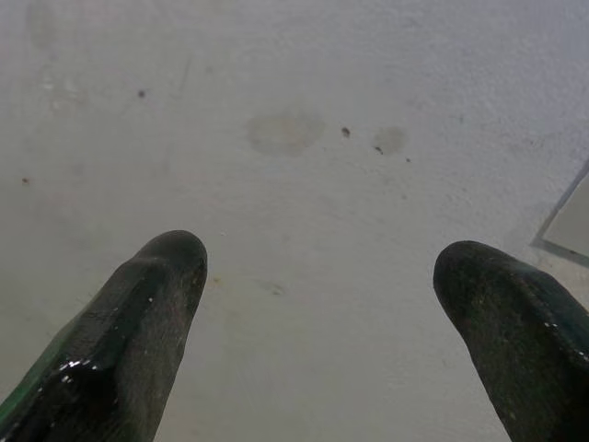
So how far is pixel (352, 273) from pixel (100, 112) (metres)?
0.336 metres
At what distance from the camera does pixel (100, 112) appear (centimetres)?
42.8 centimetres
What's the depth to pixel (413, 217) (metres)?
0.336 metres
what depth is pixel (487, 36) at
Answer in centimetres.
28.1 centimetres
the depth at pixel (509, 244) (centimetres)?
31.4 centimetres
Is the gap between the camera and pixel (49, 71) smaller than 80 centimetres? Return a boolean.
true
